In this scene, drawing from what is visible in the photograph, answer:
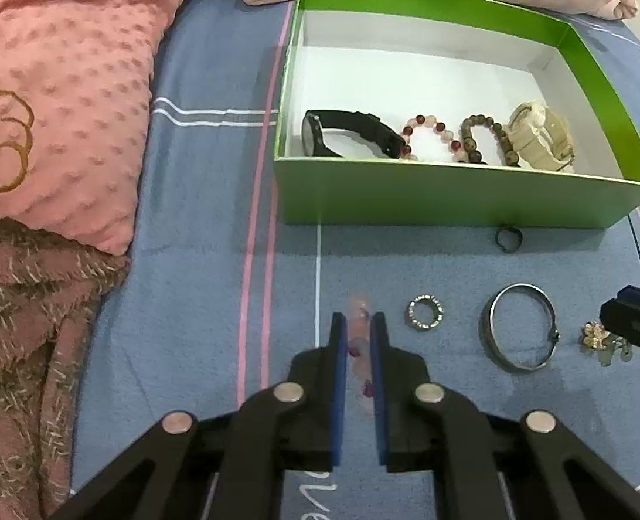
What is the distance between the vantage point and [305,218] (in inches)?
9.15

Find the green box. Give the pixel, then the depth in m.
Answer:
[461,196], 0.202 m

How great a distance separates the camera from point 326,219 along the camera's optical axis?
0.233 metres

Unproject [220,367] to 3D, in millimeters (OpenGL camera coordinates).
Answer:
(-61, -65, -207)

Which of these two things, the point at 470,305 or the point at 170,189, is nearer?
the point at 470,305

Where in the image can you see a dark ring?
(509,238)

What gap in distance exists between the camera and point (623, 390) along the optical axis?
193 millimetres

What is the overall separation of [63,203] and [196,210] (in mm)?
97

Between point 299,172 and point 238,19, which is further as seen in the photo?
point 238,19

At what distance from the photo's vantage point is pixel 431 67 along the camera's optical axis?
0.299 m

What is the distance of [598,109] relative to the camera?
234 millimetres

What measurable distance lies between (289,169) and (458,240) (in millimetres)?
130

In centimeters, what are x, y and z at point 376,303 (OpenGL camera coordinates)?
(3.5, -2.8, -22.2)

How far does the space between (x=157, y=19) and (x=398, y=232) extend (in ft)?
1.032

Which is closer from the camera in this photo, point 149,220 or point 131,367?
point 131,367

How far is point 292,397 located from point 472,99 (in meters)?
0.306

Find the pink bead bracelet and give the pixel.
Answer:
[358, 322]

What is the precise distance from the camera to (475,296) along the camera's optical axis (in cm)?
22.4

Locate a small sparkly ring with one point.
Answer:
(424, 312)

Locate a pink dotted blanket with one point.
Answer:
(33, 35)

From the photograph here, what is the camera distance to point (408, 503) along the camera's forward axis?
0.582ft

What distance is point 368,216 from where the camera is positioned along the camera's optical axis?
0.228 m

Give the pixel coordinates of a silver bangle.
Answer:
[518,335]
